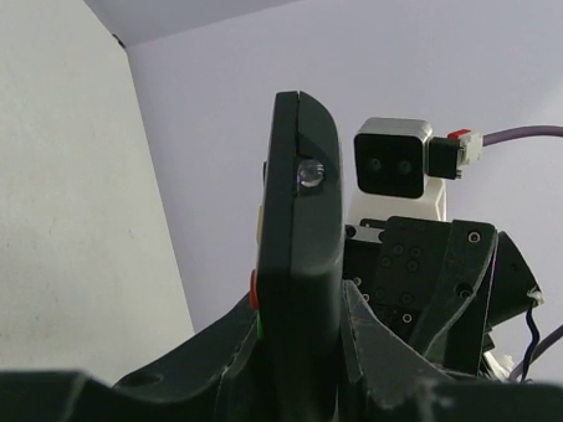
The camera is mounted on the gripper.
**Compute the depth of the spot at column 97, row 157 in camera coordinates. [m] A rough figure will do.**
0.67 meters

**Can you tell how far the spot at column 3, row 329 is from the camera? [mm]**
378 millimeters

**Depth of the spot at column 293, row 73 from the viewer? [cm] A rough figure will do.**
95 centimeters

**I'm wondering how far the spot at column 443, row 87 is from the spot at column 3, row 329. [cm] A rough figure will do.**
81 centimeters

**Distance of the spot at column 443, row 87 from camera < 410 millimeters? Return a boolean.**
false

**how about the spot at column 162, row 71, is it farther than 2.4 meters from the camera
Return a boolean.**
false

